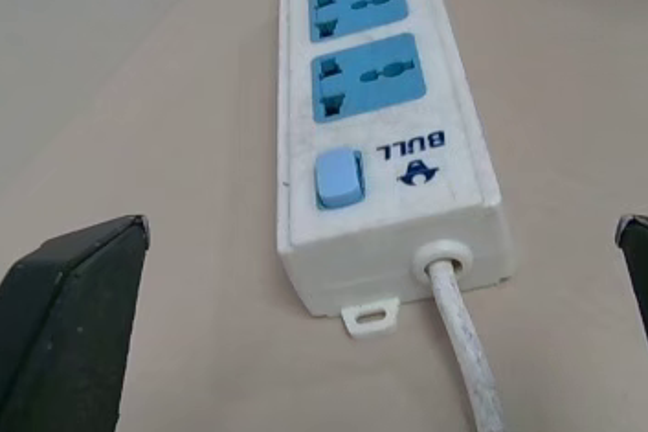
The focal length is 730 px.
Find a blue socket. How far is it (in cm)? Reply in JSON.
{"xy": [368, 81], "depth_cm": 20.9}
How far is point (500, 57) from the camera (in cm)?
25.4
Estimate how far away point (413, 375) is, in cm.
18.3
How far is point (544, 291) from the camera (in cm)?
19.0
